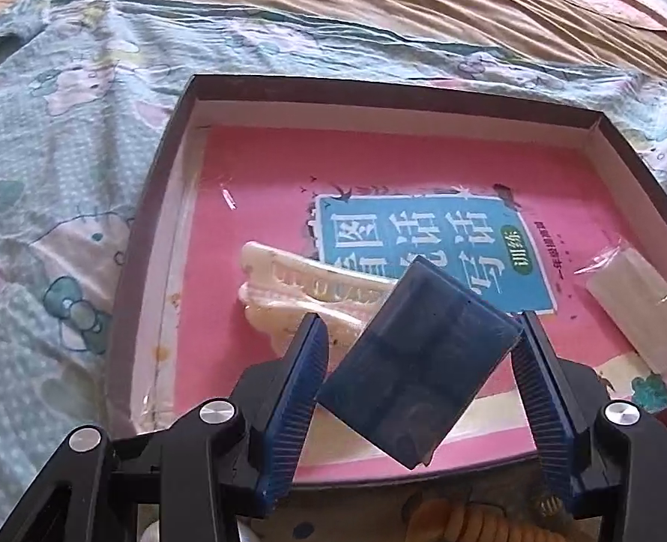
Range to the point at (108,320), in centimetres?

Roughly 19.6 centimetres from the viewpoint.

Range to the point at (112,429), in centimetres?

Roughly 13.4 centimetres from the viewpoint.

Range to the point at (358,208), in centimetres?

Roughly 25.4 centimetres from the viewpoint.

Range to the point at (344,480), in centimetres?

Roughly 13.5 centimetres from the viewpoint.

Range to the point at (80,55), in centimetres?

Roughly 33.5 centimetres from the viewpoint.

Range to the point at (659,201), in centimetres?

Roughly 24.8 centimetres from the viewpoint.

